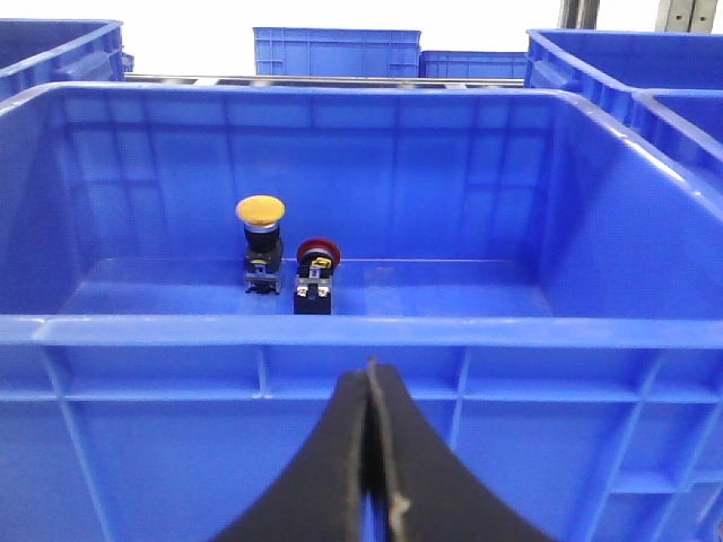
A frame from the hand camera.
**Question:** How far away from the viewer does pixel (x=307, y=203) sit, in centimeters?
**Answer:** 46.9 cm

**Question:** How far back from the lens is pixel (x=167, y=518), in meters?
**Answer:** 0.225 m

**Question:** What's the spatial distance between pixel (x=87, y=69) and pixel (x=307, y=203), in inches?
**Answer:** 11.8 in

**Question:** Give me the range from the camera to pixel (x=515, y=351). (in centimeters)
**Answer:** 18.0 cm

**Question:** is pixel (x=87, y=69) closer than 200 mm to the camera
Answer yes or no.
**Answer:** No

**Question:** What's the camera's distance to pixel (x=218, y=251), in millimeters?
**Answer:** 489 mm

